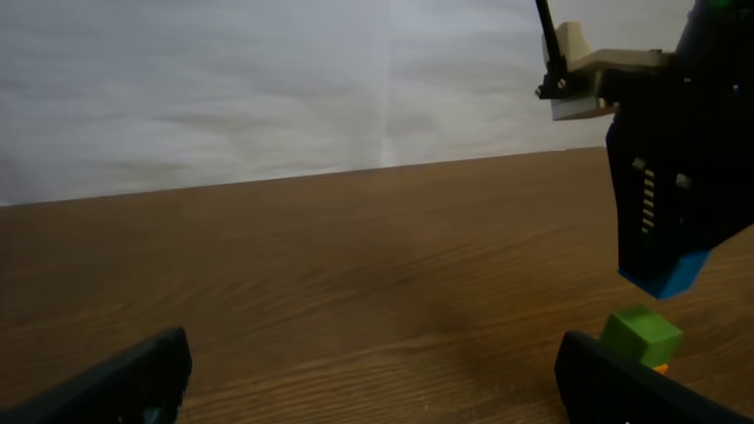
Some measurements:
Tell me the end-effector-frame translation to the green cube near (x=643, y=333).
143 mm right, 76 mm down, 93 mm forward
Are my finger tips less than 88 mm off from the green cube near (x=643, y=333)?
No
